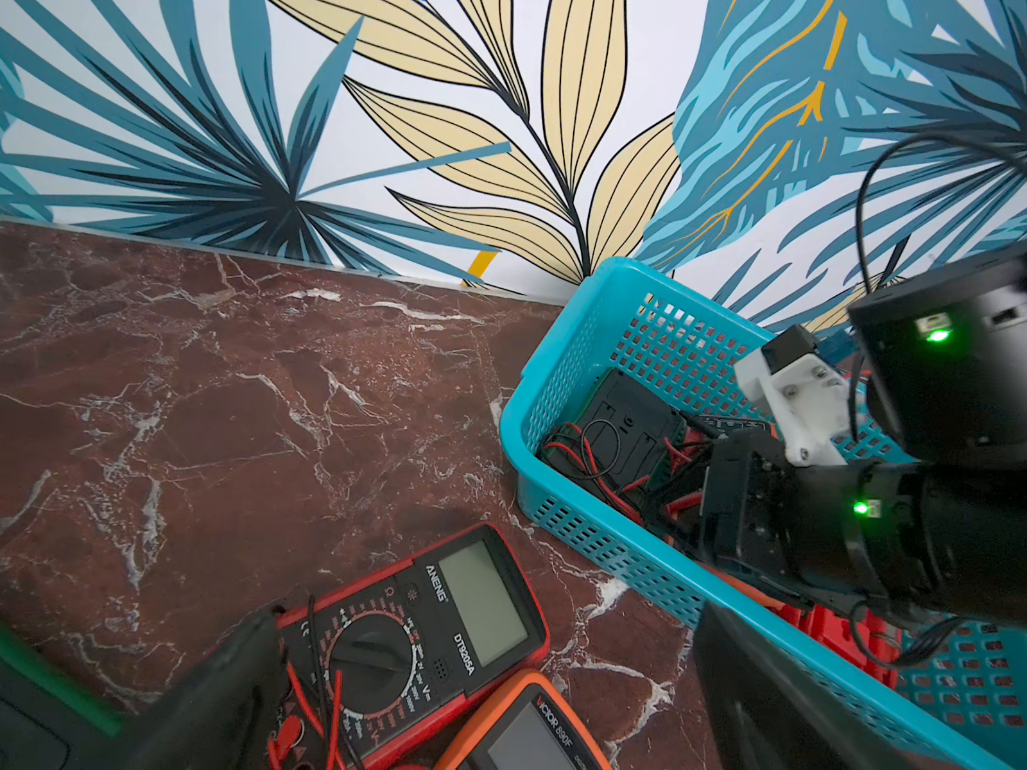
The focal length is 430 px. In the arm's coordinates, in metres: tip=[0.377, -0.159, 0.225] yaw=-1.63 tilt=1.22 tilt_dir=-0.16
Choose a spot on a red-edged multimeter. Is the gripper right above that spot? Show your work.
Red-edged multimeter: pixel (424, 634)
Spot straight below the gripper: (394, 725)
Offset right in the image ≈ 0.012 m
Offset up in the image ≈ 0.040 m
Image right, in the arm's axes = (cos(yaw), sin(yaw)) = (cos(-1.63), sin(-1.63)) = (-0.059, -0.998)
Image up, in the arm's axes = (-sin(yaw), cos(yaw)) = (0.998, -0.059)
Move = offset right × image right + offset up × image up = 0.012 × (-0.059, -0.998) + 0.040 × (0.998, -0.059) = (0.039, -0.014) m
Target = tip + move = (0.377, -0.159) + (0.039, -0.014) = (0.416, -0.173) m
Distance to move = √(0.039² + (-0.014)²) = 0.041 m
Lined up (within 0.02 m)? 0.041 ≥ 0.02, so no
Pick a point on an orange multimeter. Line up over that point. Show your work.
Orange multimeter: pixel (527, 731)
Spot straight below the gripper: (394, 725)
Offset right in the image ≈ 0.069 m
Offset up in the image ≈ -0.002 m
Image right, in the arm's axes = (cos(yaw), sin(yaw)) = (cos(-1.63), sin(-1.63)) = (-0.059, -0.998)
Image up, in the arm's axes = (-sin(yaw), cos(yaw)) = (0.998, -0.059)
Move = offset right × image right + offset up × image up = 0.069 × (-0.059, -0.998) + (-0.002) × (0.998, -0.059) = (-0.006, -0.069) m
Target = tip + move = (0.377, -0.159) + (-0.006, -0.069) = (0.371, -0.228) m
Distance to move = √((-0.006)² + (-0.069)²) = 0.069 m
Lined up before moving (within 0.02 m)? 0.069 ≥ 0.02, so no
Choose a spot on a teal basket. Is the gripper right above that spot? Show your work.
Teal basket: pixel (981, 710)
Spot straight below the gripper: (394, 725)
Offset right in the image ≈ 0.346 m
Offset up in the image ≈ 0.010 m
Image right, in the arm's axes = (cos(yaw), sin(yaw)) = (cos(-1.63), sin(-1.63)) = (-0.059, -0.998)
Image up, in the arm's axes = (-sin(yaw), cos(yaw)) = (0.998, -0.059)
Move = offset right × image right + offset up × image up = 0.346 × (-0.059, -0.998) + 0.010 × (0.998, -0.059) = (-0.010, -0.346) m
Target = tip + move = (0.377, -0.159) + (-0.010, -0.346) = (0.367, -0.505) m
Distance to move = √((-0.010)² + (-0.346)²) = 0.346 m
Lined up (within 0.02 m)? 0.346 ≥ 0.02, so no
